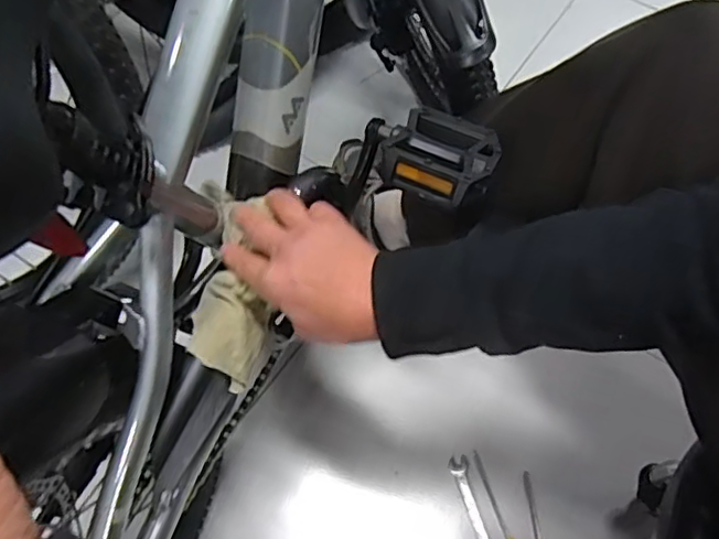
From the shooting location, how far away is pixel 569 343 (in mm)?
396

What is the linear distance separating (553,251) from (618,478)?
467 mm

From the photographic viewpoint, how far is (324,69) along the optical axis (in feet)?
3.357

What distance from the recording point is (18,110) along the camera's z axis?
0.811 feet

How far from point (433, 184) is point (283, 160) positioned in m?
0.130

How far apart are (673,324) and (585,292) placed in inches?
2.11

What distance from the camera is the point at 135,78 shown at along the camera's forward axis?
2.114 ft

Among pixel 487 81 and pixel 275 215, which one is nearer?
pixel 275 215

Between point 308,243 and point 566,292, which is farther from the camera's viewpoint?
point 308,243

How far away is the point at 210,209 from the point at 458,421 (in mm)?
417

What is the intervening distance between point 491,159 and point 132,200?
27.4cm

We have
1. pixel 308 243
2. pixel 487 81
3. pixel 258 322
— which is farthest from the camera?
pixel 487 81

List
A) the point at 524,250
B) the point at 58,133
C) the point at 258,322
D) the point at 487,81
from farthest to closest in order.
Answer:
the point at 487,81 > the point at 258,322 > the point at 524,250 > the point at 58,133

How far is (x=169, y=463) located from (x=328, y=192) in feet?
0.835

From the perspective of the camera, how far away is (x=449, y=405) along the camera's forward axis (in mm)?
761

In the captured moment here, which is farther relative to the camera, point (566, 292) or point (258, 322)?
point (258, 322)

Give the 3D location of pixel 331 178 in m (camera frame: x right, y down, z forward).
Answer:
(-0.023, -0.080, 0.576)

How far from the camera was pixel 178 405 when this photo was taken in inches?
18.91

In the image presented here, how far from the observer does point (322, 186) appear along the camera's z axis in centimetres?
56.3

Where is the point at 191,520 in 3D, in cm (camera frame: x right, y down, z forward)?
(-18.0, 27.3, 69.5)

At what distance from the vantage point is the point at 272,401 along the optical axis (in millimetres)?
742

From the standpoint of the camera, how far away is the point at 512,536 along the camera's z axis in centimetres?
69.1

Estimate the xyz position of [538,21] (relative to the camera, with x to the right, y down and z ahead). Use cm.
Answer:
(32.7, -44.8, 115.8)
